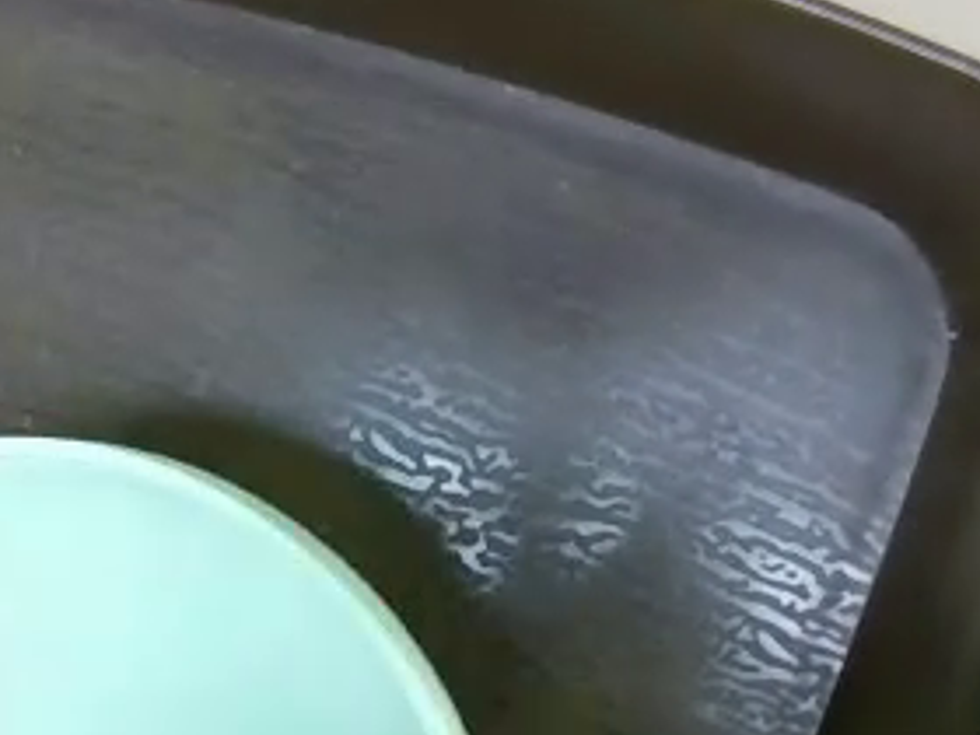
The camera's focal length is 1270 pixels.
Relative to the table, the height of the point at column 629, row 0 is 2 centimetres.
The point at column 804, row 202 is 0 centimetres above the table.
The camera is 19 centimetres above the table.
